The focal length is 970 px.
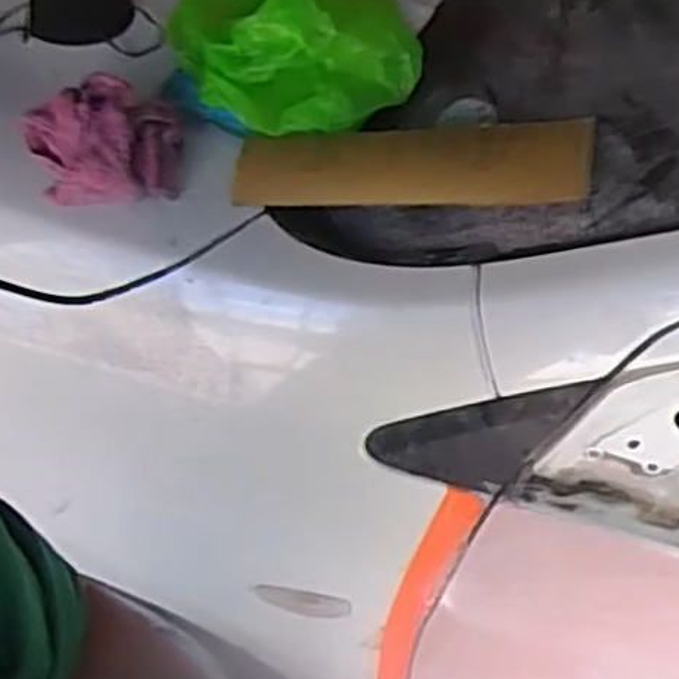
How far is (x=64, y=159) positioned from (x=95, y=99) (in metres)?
0.058

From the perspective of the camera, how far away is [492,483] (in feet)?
2.491

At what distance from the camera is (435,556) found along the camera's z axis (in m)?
0.825

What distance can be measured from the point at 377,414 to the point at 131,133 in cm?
30.8

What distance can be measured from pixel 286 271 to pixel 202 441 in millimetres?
184

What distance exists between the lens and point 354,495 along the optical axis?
820 mm

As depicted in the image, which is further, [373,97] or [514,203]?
[373,97]

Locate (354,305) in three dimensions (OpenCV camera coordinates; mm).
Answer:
(11, -26, 743)

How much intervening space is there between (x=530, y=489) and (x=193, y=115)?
1.420 feet

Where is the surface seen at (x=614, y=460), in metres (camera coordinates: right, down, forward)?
(0.209, 0.091, 0.749)

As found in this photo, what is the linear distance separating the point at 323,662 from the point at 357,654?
0.052 m

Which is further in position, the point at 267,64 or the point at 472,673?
the point at 472,673

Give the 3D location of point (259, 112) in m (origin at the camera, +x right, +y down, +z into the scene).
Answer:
(-0.069, -0.197, 0.836)

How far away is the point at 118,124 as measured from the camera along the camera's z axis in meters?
0.788

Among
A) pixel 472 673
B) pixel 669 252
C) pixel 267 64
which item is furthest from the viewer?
pixel 472 673

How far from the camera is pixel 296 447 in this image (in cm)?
81.5

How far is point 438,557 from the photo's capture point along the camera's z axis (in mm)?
826

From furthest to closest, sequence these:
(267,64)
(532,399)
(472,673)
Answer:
(472,673) > (267,64) > (532,399)

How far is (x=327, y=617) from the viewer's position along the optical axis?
0.944 meters

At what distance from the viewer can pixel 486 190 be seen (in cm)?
72.5

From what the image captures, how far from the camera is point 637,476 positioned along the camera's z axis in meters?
0.748

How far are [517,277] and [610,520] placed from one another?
212 mm

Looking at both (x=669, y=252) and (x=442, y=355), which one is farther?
(x=442, y=355)
